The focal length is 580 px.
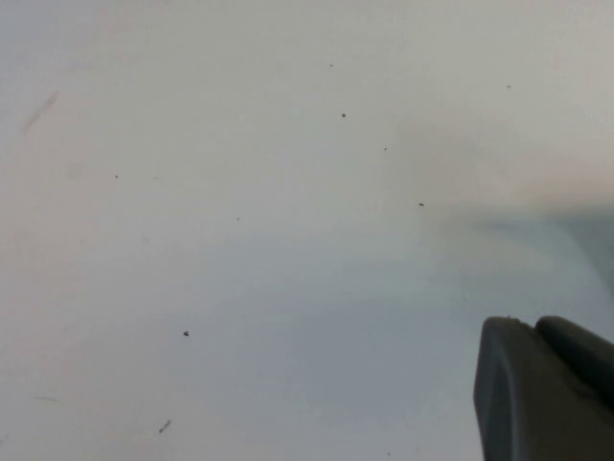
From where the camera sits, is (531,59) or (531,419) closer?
(531,419)

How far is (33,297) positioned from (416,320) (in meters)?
0.19

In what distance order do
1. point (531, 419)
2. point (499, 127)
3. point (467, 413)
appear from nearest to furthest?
point (531, 419) → point (467, 413) → point (499, 127)

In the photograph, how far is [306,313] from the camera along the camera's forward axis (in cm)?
27.4

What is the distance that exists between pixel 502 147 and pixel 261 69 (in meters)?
0.19

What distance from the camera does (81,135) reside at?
382 millimetres

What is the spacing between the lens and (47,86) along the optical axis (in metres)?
0.43

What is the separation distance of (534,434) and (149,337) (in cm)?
22.3

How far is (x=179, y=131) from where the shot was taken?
380mm

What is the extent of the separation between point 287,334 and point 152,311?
68mm

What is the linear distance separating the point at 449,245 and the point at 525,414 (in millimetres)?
222

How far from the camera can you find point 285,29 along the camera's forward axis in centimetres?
48.2

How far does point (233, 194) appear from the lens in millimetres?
333

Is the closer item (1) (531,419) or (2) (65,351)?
(1) (531,419)

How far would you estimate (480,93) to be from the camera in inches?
15.41

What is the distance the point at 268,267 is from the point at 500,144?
0.16 metres

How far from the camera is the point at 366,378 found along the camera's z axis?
0.812 feet

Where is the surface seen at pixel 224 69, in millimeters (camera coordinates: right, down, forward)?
(-60, -127, 437)

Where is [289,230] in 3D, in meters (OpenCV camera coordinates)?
(-0.008, -0.004, 0.310)

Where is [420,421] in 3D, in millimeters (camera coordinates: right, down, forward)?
(47, 73, 233)

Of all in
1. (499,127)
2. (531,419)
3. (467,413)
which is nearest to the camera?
(531,419)

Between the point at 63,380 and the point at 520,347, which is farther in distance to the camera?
the point at 63,380

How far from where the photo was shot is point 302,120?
0.38 metres
